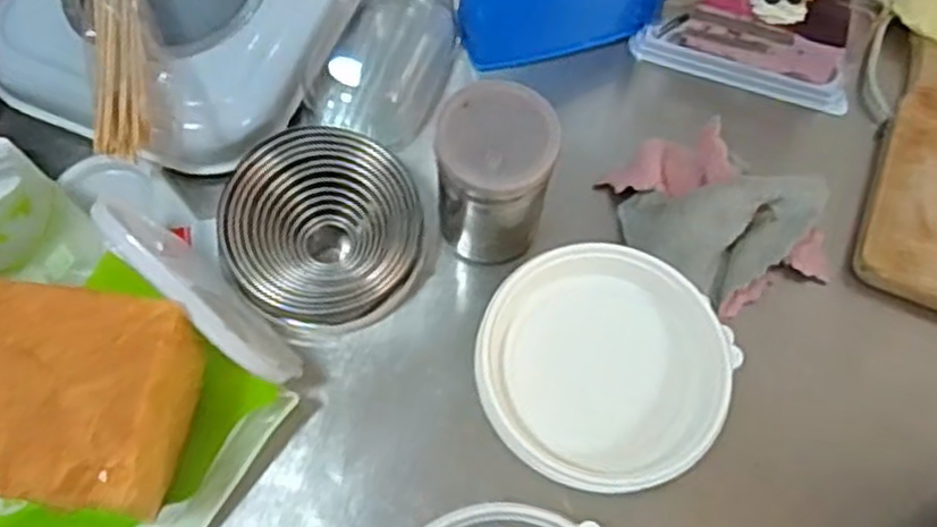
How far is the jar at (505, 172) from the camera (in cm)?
50.6
